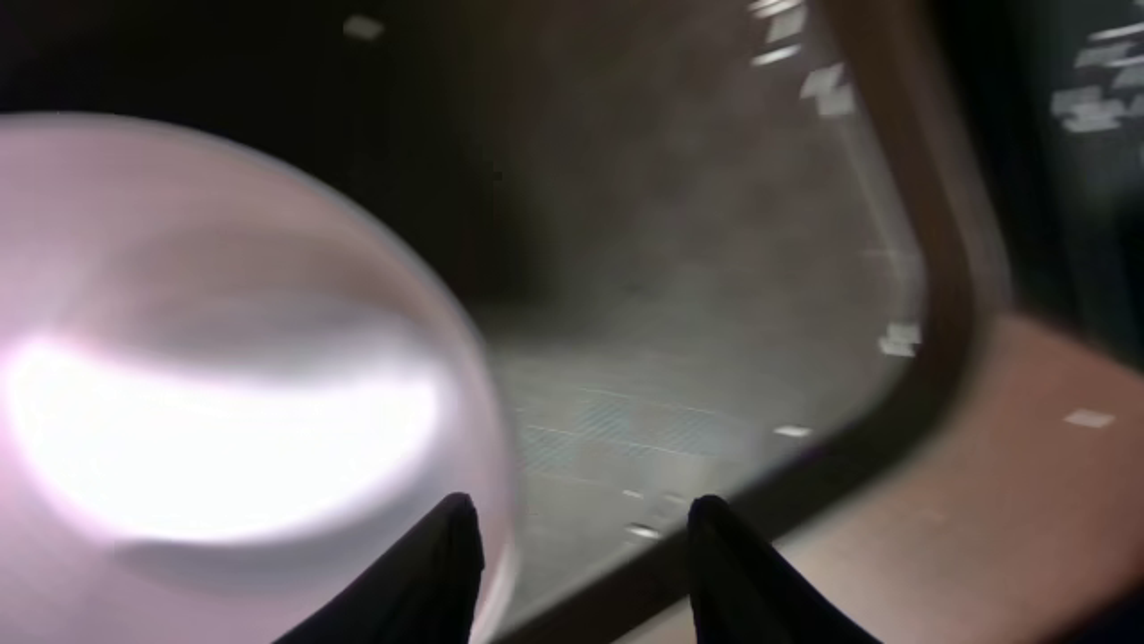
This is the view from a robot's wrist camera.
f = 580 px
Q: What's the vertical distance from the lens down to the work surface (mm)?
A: 145mm
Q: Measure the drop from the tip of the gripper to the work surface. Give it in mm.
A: 61mm
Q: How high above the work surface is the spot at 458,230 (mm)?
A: 0mm
